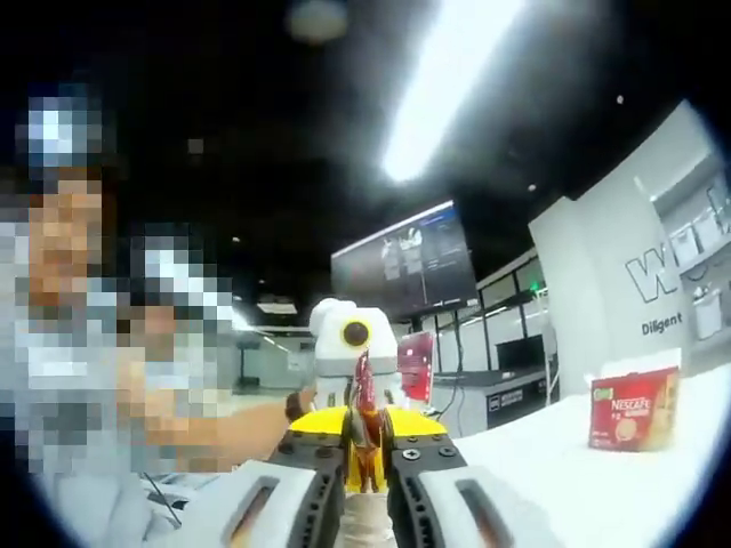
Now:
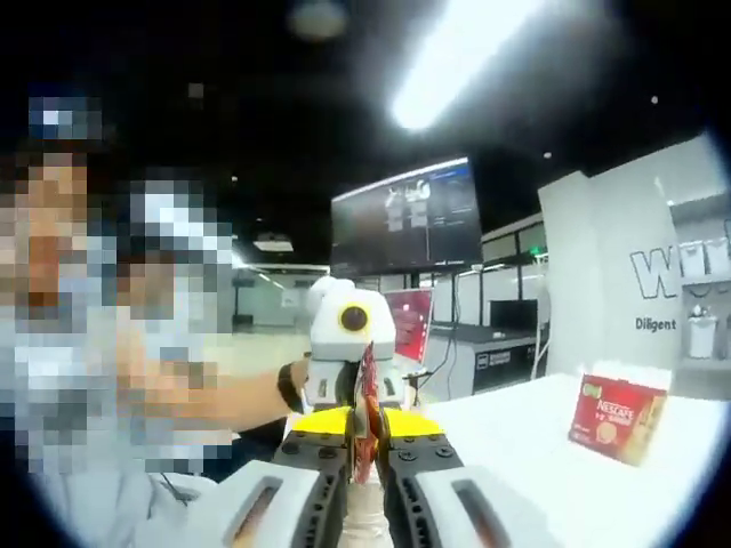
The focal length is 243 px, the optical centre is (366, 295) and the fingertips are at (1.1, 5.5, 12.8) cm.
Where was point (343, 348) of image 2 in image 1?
[347, 363]
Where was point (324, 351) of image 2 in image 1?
[330, 366]
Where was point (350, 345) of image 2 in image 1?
[353, 359]
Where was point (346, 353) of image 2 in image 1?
[350, 368]
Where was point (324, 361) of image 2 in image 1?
[331, 377]
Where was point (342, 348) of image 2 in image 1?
[346, 363]
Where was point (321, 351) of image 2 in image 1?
[327, 367]
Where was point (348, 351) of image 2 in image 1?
[350, 365]
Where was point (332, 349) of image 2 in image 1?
[337, 365]
